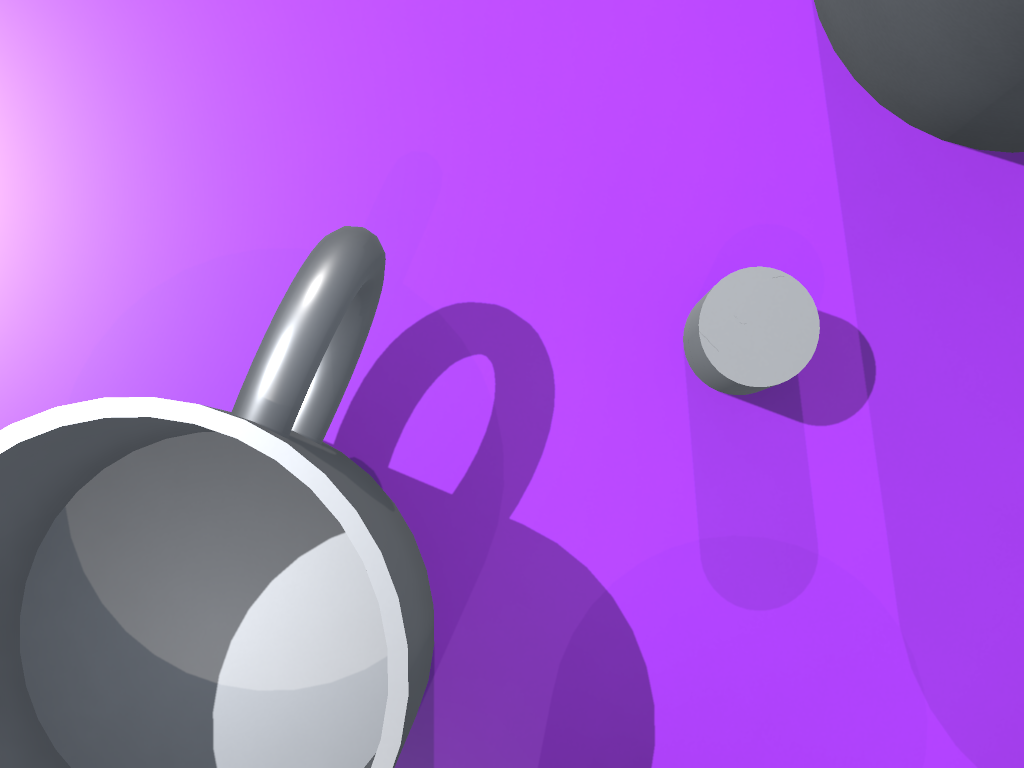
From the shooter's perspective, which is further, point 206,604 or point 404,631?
point 206,604

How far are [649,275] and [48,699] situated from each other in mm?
141

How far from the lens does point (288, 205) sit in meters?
0.329

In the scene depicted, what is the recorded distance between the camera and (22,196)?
1.079 ft

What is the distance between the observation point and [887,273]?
12.91 inches

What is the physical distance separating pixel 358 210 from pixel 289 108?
0.080ft

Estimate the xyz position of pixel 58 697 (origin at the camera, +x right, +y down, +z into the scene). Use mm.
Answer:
(-86, 60, 319)

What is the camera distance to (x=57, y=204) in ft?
1.079

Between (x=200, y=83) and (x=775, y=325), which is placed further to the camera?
(x=200, y=83)

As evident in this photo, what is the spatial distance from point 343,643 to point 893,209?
136 millimetres

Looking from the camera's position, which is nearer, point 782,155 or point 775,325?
point 775,325

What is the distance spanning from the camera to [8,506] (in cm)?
28.4

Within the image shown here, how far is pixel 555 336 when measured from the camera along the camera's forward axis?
0.327 metres

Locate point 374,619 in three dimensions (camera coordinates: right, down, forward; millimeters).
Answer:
(-26, 45, 320)

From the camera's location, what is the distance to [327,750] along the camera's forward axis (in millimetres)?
319

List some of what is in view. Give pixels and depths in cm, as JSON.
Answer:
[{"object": "mug", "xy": [214, 565], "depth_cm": 32.1}]

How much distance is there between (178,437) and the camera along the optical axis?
322 millimetres

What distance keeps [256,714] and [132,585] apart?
3.4 centimetres
